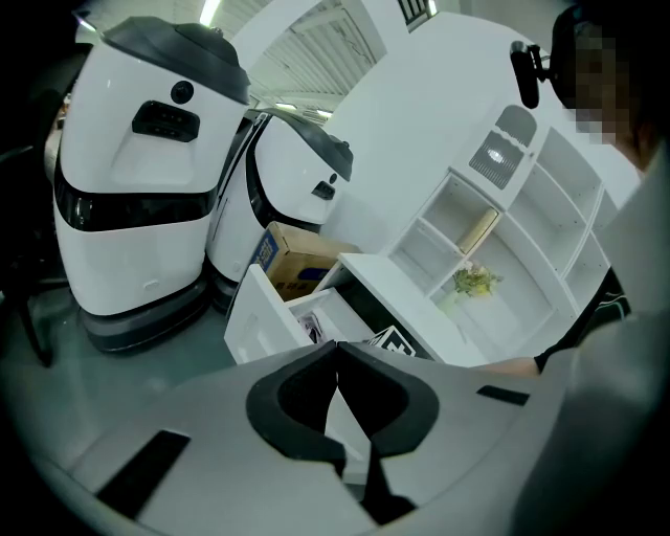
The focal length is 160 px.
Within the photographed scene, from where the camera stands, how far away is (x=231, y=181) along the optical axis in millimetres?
598

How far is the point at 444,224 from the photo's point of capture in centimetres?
77.0

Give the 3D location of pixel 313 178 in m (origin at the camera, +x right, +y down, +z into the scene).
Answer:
(-0.096, -0.386, 0.630)

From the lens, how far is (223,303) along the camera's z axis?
29.92 inches

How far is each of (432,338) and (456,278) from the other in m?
0.500

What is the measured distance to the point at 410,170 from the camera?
0.847 m

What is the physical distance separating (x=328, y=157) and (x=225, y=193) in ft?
1.637

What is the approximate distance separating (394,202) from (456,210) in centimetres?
37.6

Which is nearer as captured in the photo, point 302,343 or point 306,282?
point 302,343

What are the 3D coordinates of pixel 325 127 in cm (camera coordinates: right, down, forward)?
(-9.6, -126.0, 114.4)

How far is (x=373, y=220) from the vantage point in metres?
1.006

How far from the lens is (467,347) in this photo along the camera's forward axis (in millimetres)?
538

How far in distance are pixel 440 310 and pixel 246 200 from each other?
3.511 feet

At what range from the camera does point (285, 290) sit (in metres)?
0.585

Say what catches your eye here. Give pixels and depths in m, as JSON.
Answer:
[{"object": "small plant", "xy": [476, 280], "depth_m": 0.621}]

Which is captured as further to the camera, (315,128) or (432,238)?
(432,238)

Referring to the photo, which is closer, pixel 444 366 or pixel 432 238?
pixel 444 366

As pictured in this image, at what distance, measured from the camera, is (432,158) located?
76.7cm
